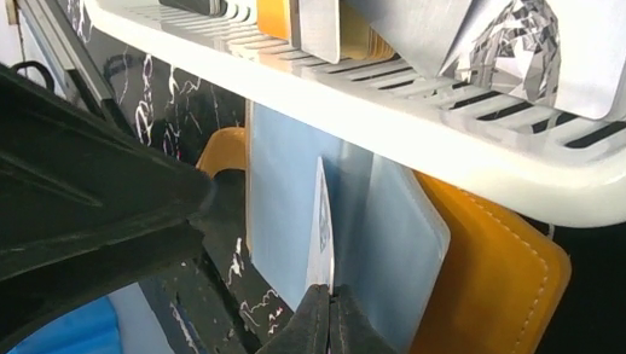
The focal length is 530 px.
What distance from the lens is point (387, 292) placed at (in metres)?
0.149

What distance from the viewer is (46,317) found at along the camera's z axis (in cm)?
20.9

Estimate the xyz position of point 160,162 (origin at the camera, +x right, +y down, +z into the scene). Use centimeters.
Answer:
(-5.1, -0.4, 17.8)

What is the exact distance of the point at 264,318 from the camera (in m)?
0.274

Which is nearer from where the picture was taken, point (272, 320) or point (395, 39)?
point (395, 39)

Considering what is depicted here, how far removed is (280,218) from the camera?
0.207 m

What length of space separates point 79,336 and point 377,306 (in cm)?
51.5

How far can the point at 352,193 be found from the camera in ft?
0.522

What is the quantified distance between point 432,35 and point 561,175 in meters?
0.059

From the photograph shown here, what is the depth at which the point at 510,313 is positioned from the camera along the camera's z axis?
0.123 m

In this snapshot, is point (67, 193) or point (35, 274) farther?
point (35, 274)

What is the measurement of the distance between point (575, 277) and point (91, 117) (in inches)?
5.87

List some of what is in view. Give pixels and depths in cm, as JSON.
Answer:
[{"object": "white slotted basket", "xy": [573, 172], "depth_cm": 7.8}, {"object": "holder", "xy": [488, 292], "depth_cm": 12.6}]

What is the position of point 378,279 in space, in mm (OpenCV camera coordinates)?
(20, 30, 152)

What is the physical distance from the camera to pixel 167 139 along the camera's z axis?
0.332 metres

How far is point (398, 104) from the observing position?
112 mm

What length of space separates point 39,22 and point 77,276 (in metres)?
0.442

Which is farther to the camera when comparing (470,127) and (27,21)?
(27,21)
